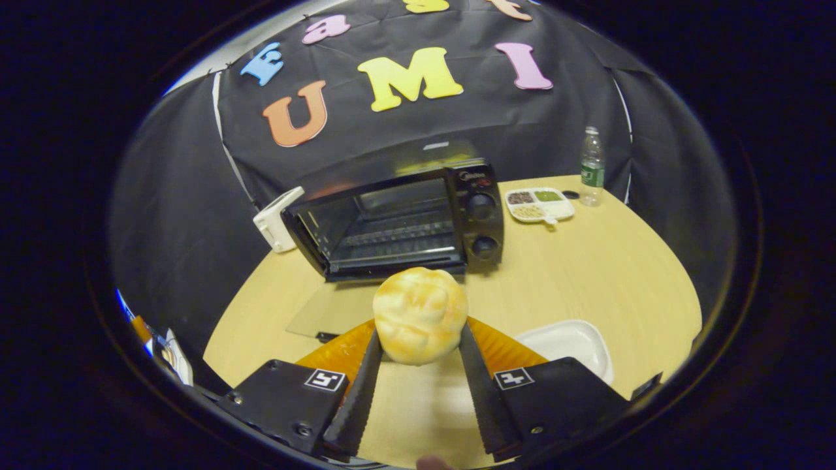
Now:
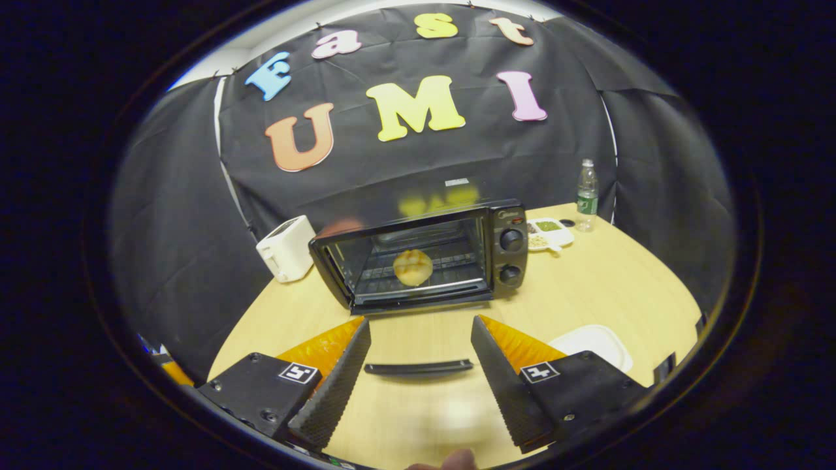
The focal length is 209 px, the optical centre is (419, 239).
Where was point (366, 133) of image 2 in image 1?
[359, 105]
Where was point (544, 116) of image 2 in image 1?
[549, 85]
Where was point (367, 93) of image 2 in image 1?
[358, 68]
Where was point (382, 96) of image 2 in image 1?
[374, 69]
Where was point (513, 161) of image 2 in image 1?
[515, 129]
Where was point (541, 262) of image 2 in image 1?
[531, 236]
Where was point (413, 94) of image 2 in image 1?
[405, 65]
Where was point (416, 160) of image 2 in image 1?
[412, 128]
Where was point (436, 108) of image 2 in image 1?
[431, 77]
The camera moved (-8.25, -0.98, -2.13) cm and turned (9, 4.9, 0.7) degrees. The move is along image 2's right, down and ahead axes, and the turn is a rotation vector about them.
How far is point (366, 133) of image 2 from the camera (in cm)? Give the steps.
Match in image 1: (359, 105)
Lens distortion: too large to triangulate
Estimated depth ~ 71.4 cm
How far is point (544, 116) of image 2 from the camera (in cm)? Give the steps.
Match in image 1: (549, 85)
Lens distortion: too large to triangulate
Estimated depth ~ 62.2 cm
